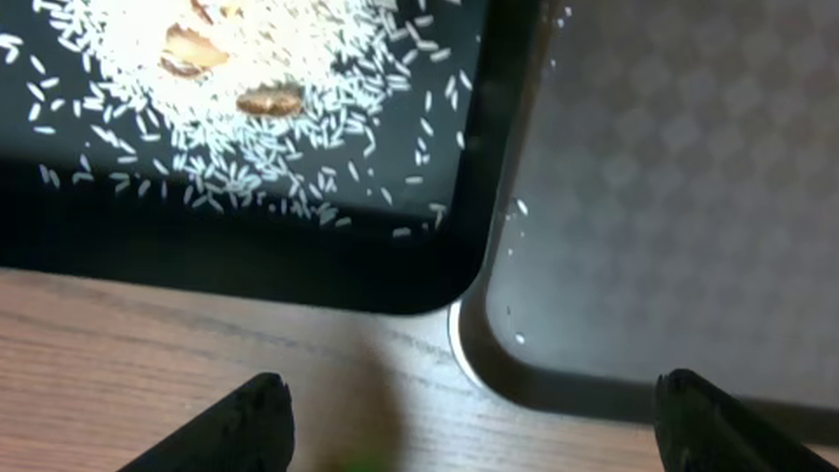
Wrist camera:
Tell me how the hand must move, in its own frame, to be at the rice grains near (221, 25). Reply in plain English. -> To get to the rice grains near (221, 25): 7.9 centimetres left, 4.3 centimetres up and 11.6 centimetres forward.
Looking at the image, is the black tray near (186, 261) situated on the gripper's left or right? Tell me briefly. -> Left, as far as I can tell.
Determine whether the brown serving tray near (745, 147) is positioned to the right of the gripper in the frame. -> Yes.
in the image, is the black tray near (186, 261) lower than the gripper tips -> No.
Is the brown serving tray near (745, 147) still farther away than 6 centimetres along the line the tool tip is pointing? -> Yes.
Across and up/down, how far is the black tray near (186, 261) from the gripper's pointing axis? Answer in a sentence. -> To line the gripper up with the black tray near (186, 261) in its own frame, it should move 9.3 centimetres left and 2.8 centimetres down.
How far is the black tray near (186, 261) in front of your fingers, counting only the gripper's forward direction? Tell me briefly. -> Close to 8.7 centimetres.
